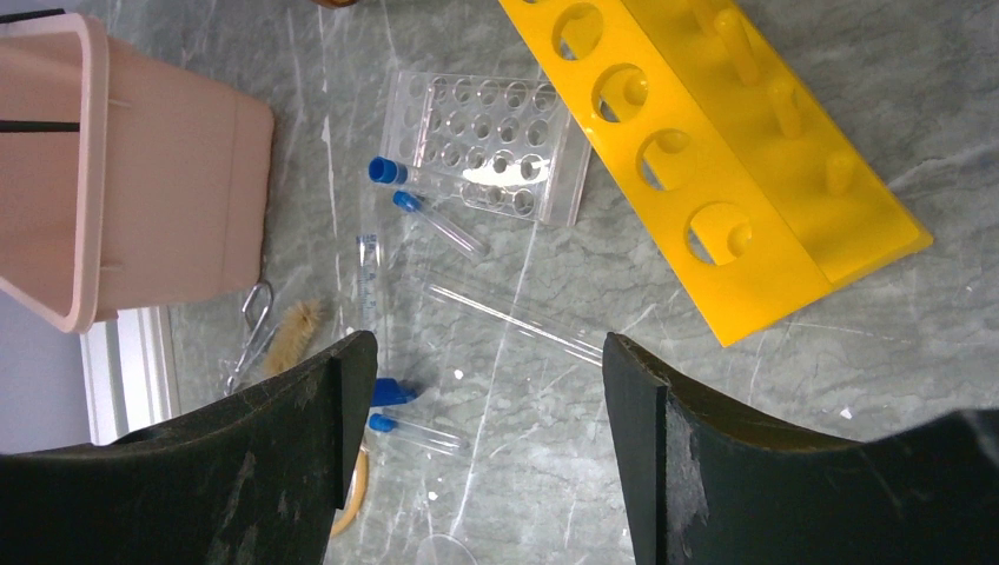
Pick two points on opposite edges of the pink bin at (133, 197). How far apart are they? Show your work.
Actual size ≈ 16.4 cm
Edge pixels: (136, 53), (136, 306)
Apparent size = 306 − 53 = 253 px
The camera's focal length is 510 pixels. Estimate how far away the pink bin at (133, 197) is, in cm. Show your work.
Distance = focal length × actual size ÷ apparent size = 510 × 16.4 ÷ 253 = 33.1 cm
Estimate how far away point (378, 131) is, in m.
0.385
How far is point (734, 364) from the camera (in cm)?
25.6
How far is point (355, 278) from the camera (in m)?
0.403
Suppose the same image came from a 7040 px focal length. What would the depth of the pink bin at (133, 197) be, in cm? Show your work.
Distance = focal length × actual size ÷ apparent size = 7040 × 16.4 ÷ 253 = 456.3 cm
